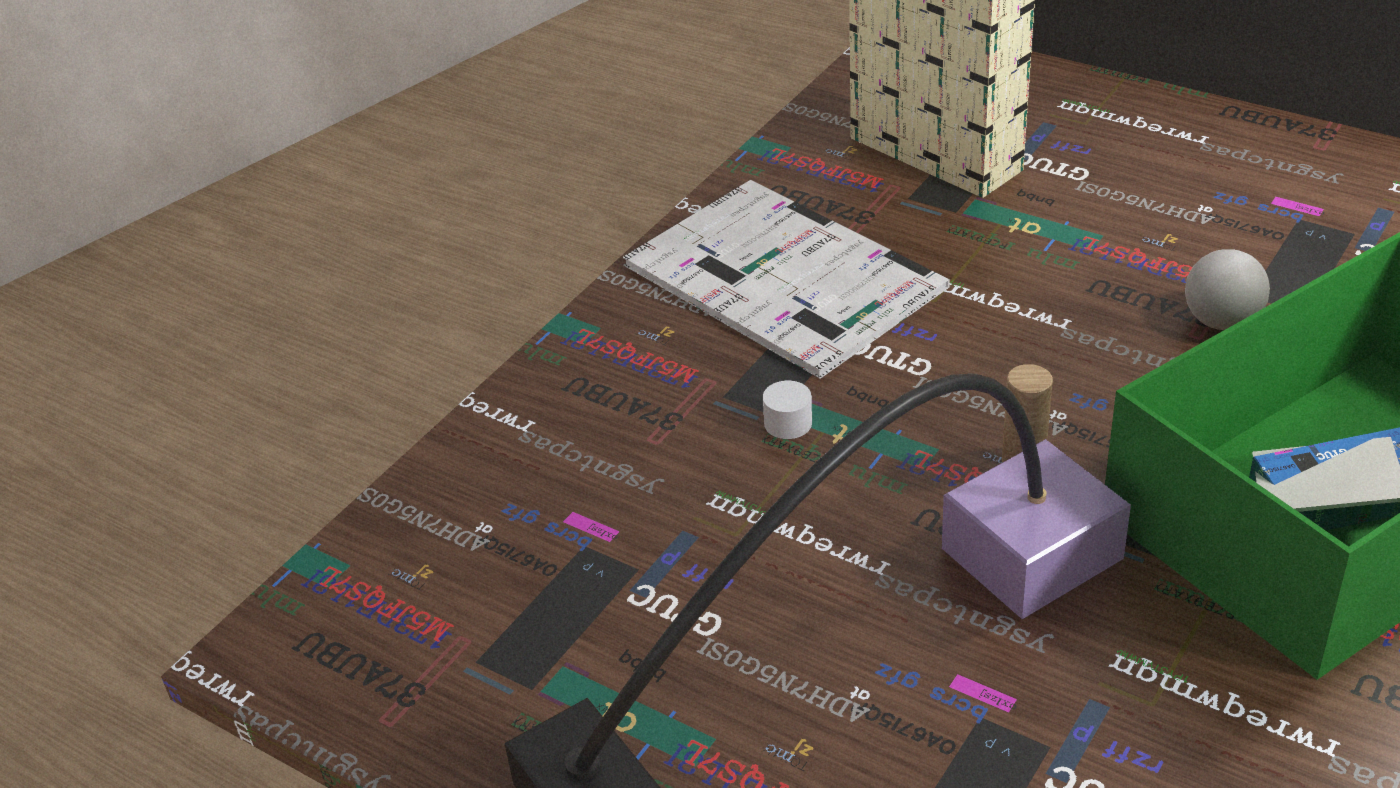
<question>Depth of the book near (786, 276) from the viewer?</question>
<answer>1.50 m</answer>
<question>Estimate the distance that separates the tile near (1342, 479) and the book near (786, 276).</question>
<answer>0.51 m</answer>
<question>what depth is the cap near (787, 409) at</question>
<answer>1.33 m</answer>
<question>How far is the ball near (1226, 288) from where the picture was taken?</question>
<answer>1.37 m</answer>
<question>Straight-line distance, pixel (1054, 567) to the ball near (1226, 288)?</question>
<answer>0.34 m</answer>
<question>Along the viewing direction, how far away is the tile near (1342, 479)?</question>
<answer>1.20 m</answer>
